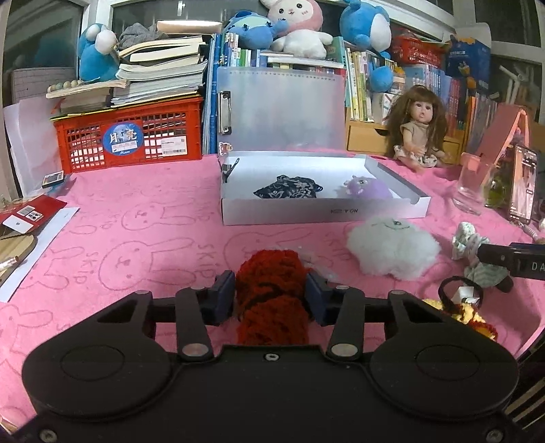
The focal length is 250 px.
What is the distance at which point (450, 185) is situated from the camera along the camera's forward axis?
492 mm

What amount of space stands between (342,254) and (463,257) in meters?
0.17

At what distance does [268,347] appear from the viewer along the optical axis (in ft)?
0.21

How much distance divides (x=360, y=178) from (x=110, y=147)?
21.60 inches

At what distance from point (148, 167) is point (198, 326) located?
20.75 inches

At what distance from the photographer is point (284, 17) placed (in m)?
0.56

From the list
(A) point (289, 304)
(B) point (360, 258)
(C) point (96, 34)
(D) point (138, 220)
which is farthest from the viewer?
(C) point (96, 34)

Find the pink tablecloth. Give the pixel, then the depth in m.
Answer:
[136, 239], 0.269 m

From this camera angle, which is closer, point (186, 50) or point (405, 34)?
point (186, 50)

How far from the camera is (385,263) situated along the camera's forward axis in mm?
217

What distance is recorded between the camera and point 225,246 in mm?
268

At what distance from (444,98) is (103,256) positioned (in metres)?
1.03

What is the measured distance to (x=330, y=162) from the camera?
51.9 centimetres

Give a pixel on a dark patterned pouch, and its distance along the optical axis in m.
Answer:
(290,187), 0.331 m

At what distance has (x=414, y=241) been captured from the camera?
0.22 metres

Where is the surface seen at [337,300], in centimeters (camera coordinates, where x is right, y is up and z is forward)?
(2.8, -3.7, 10.3)

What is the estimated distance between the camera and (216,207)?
1.140 feet

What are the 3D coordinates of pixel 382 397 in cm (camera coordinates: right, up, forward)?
(2.4, -4.0, 4.1)

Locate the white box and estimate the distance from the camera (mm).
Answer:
[324, 213], 313 mm

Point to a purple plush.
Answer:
(366, 187)
